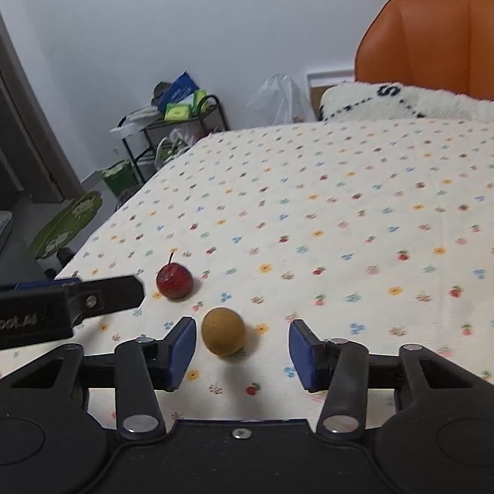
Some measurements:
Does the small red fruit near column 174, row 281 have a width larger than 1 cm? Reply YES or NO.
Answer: YES.
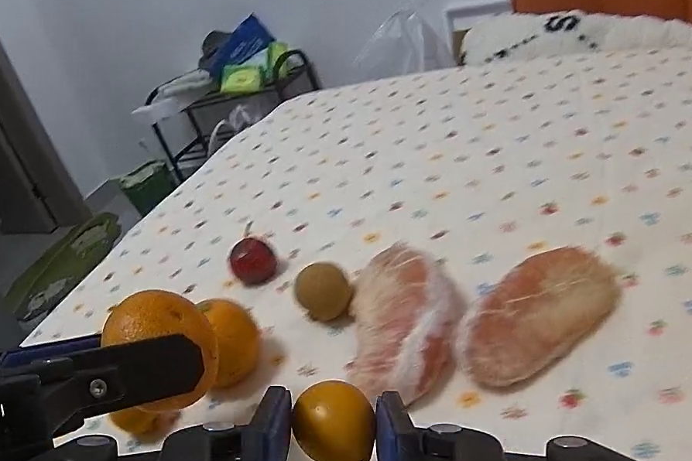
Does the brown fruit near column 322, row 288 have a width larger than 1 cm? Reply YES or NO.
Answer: YES.
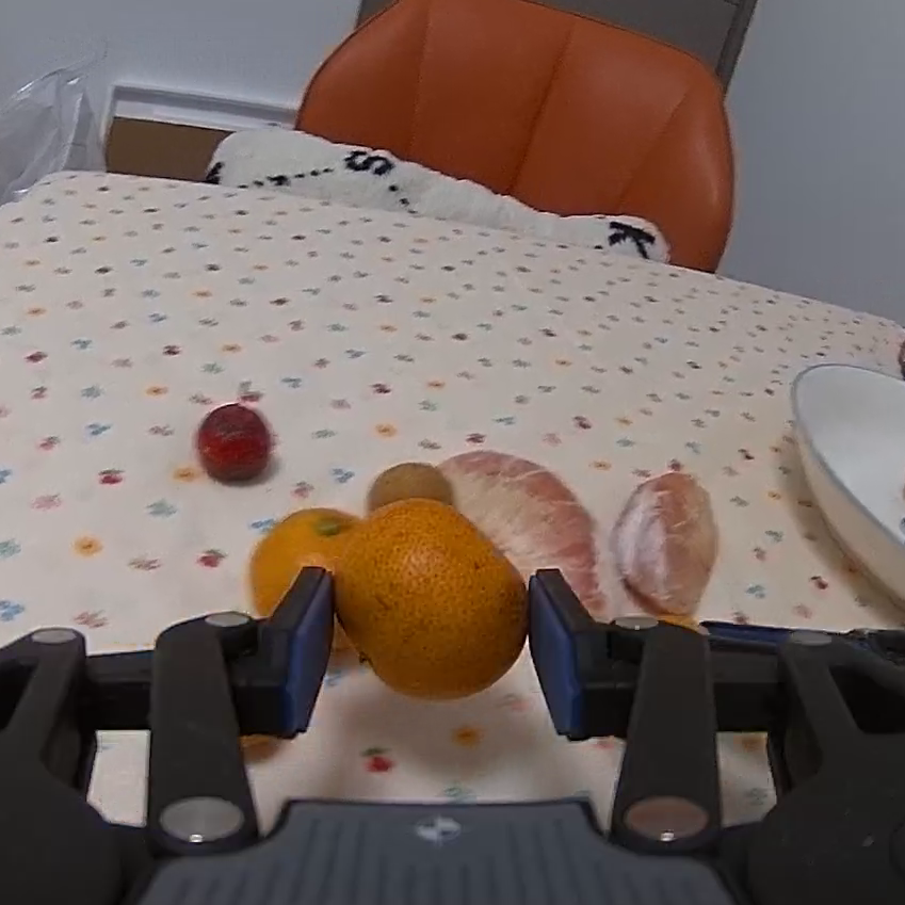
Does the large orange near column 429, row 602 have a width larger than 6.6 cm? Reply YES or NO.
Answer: NO.
